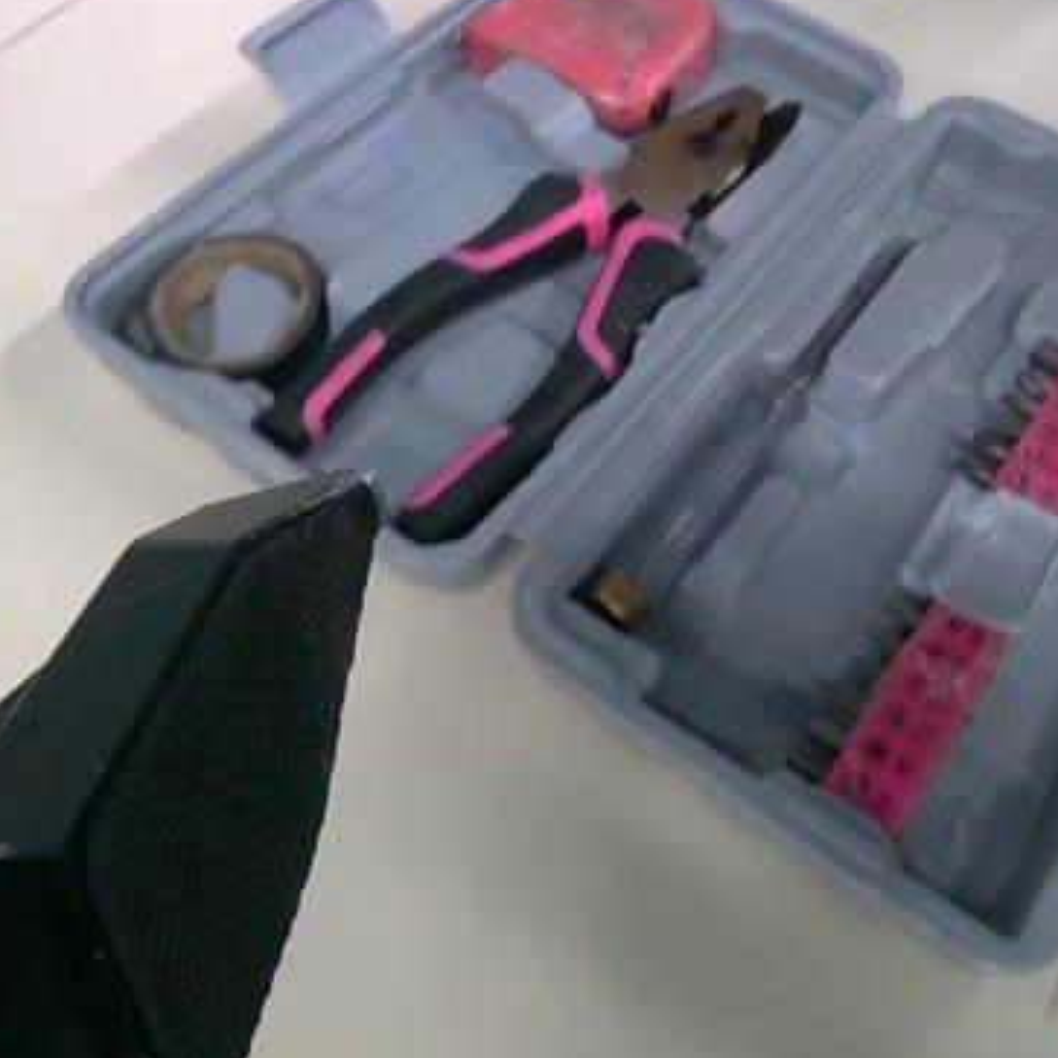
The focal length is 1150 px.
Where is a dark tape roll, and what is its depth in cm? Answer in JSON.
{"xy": [182, 290], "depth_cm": 26.7}
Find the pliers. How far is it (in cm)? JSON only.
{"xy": [633, 211], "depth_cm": 28.4}
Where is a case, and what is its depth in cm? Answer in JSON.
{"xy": [1041, 240], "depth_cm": 29.0}
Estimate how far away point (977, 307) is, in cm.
27.5
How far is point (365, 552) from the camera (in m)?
0.099
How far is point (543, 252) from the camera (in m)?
0.272
